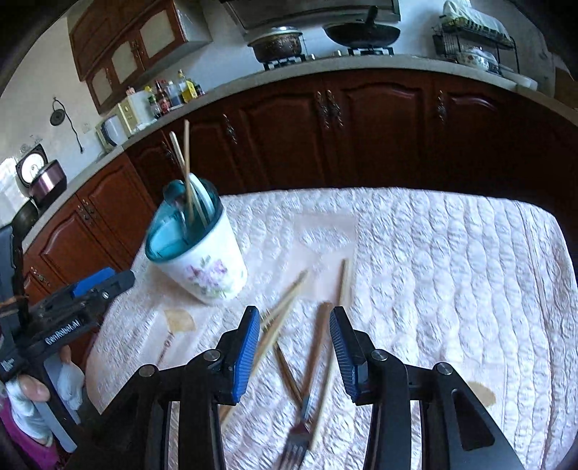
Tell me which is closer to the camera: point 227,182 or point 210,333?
point 210,333

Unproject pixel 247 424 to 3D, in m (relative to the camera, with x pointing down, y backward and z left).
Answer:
(0.171, -0.179, 0.045)

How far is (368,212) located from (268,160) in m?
0.725

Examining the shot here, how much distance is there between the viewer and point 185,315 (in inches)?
11.78

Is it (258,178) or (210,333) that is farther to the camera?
(258,178)

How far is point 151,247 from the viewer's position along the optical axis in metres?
0.251

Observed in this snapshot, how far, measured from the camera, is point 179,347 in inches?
10.32

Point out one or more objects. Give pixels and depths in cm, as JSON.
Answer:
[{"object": "wooden-handled fork", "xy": [306, 390], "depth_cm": 19.5}, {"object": "pale quilted cloth", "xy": [451, 270], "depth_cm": 23.2}]

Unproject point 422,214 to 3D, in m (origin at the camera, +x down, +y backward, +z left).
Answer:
(-0.059, -0.264, -0.180)

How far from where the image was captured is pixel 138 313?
319 mm

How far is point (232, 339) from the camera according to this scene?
3.49 inches

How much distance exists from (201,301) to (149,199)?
1.270 metres

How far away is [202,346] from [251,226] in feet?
0.663

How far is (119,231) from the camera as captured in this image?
101.7cm

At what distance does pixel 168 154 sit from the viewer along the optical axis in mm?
944

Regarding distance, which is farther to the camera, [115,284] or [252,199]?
[252,199]

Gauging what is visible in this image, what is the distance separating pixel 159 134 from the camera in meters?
0.853

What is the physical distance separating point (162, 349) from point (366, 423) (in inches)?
10.97
